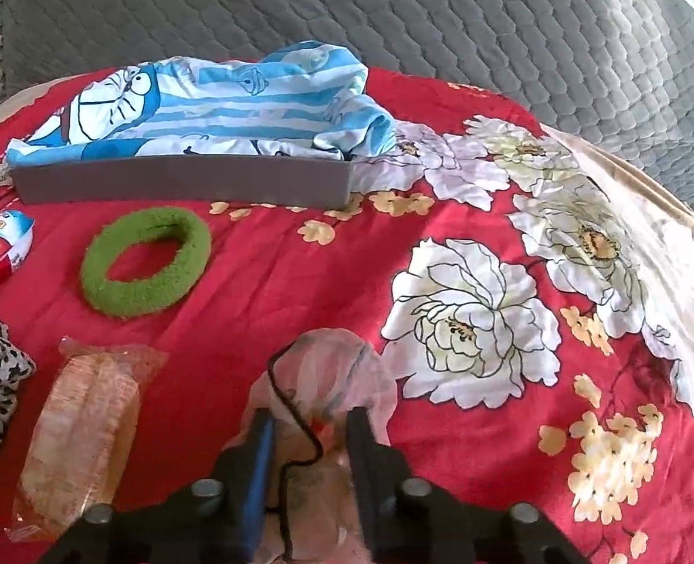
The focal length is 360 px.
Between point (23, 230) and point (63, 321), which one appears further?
point (23, 230)

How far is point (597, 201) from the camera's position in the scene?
28.3 centimetres

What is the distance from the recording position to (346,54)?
335 mm

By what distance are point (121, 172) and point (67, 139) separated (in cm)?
14.6

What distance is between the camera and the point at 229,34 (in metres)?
0.508

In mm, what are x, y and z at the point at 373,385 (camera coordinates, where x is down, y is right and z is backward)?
(34, 9, -117)

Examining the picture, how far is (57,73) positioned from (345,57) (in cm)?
65.1

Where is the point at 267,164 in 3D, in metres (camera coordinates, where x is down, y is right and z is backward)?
(-0.076, -0.049, -0.218)

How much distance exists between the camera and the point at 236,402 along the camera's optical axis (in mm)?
138

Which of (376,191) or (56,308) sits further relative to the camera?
(376,191)

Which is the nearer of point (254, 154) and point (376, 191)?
point (254, 154)

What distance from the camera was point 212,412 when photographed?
0.134m

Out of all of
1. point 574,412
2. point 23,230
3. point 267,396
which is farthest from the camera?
point 23,230

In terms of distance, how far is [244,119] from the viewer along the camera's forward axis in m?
0.322

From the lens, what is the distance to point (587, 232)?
257 mm

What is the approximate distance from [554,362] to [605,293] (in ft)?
0.318

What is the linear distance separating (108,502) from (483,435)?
0.155 meters

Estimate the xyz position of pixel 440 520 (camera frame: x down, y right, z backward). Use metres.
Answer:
(0.048, 0.021, -0.061)

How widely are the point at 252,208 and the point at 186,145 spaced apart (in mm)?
65

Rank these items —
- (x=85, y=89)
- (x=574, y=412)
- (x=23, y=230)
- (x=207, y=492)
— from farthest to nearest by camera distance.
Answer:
(x=85, y=89) > (x=23, y=230) > (x=574, y=412) > (x=207, y=492)

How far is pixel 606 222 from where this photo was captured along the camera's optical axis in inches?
10.37

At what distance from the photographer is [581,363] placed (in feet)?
0.548

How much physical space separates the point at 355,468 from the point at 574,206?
1.016 ft
